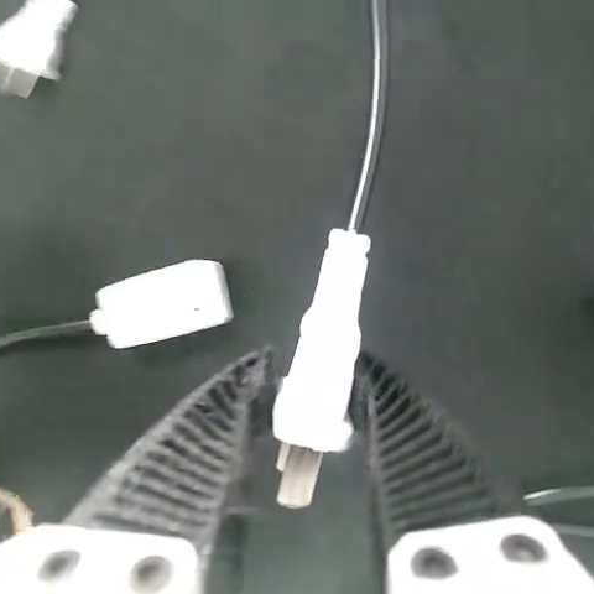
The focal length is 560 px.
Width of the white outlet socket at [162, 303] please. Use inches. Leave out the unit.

1.2

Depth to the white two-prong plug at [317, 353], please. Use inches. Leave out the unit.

4.6

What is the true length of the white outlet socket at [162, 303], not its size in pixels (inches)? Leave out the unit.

2.4

